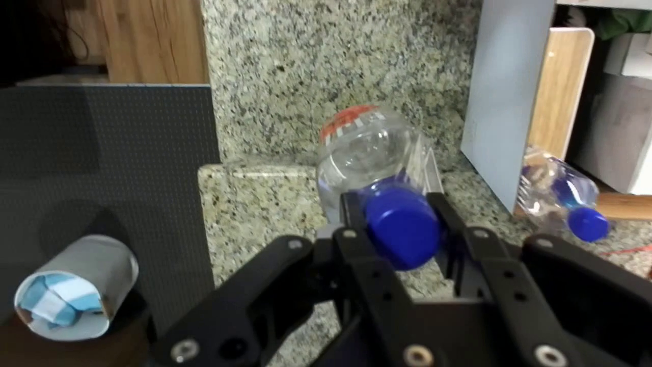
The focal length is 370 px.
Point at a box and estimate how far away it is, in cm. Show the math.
Position in the image: (614, 156)
Opposite edges: (613, 75), (613, 188)
Size in pixels = 188 - 75 = 113 px
Real size ~ 15.5 cm
Distance = focal length * real size / size in pixels = 370 * 15.5 / 113 = 50.8 cm
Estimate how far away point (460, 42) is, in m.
0.623
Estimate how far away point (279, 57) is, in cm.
64.8
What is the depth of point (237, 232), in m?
0.655
